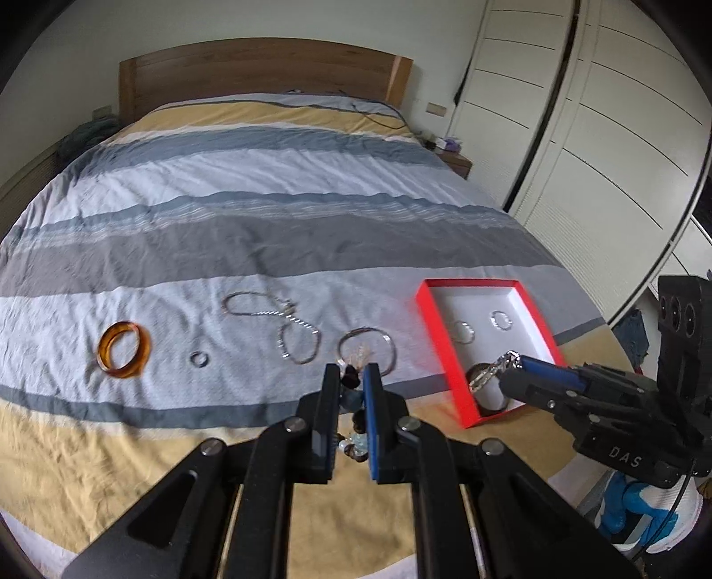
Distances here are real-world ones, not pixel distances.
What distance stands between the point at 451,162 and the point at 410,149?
70.1cm

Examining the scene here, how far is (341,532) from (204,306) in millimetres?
299

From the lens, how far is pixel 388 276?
1.356ft

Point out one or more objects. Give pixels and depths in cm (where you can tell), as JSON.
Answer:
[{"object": "watch", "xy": [492, 373]}, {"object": "small ring", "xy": [199, 359]}, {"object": "nightstand", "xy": [454, 162]}, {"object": "striped bedspread", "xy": [267, 201], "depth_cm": 50.7}, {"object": "red-rimmed white box", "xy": [445, 352], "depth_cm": 31.6}, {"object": "silver chain", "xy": [285, 320]}]

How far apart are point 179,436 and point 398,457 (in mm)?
240

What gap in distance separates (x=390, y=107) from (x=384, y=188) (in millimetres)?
1064

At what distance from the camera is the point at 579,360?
36.8 centimetres

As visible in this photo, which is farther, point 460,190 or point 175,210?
point 460,190

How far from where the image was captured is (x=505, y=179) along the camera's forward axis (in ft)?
4.488

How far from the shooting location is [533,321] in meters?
0.385

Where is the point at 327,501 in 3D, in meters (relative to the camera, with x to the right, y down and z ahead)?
(-0.022, 0.180, 0.195)

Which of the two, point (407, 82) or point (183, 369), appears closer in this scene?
point (183, 369)

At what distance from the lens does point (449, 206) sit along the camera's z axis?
66.7 cm

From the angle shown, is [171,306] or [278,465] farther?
[171,306]

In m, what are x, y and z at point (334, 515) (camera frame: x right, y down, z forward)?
(-0.015, 0.191, 0.186)

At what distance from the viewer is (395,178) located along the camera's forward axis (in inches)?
28.79

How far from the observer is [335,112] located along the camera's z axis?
113.8 cm

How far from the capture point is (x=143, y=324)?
0.884ft
